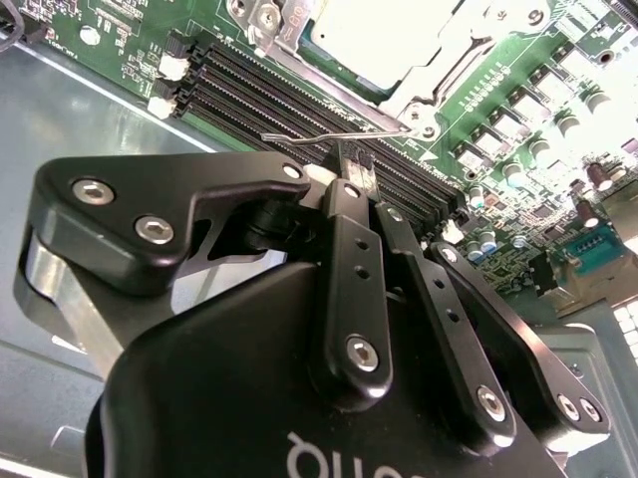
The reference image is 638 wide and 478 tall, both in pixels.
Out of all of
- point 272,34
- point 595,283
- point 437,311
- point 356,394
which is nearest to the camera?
point 356,394

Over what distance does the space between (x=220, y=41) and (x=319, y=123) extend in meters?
0.055

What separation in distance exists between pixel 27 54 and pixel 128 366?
0.604 feet

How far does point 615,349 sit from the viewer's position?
0.590 feet

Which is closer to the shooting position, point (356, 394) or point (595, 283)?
point (356, 394)

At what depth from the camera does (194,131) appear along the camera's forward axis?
197 mm

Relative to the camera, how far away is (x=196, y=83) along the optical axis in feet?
0.572

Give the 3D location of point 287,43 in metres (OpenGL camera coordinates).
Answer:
(-0.011, 0.076, -0.155)

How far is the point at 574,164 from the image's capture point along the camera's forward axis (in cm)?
18.1

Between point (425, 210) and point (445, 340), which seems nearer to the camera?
point (445, 340)

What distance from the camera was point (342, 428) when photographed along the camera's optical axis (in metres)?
0.063

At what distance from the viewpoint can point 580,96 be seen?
0.159 m

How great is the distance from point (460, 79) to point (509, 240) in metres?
0.102

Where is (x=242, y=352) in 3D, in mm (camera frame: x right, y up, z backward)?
(-12, -19, -67)

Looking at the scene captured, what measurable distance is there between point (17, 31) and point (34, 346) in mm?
132

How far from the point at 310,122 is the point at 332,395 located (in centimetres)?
14.3

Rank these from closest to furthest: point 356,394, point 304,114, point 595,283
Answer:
point 356,394, point 304,114, point 595,283

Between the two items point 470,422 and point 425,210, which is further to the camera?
point 425,210

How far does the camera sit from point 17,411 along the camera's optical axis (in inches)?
4.06

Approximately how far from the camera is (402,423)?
0.229 feet

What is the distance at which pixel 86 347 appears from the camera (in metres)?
0.073

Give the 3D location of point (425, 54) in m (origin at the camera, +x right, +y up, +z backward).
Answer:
(0.041, 0.070, -0.150)

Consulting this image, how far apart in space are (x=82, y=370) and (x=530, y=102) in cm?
18.6
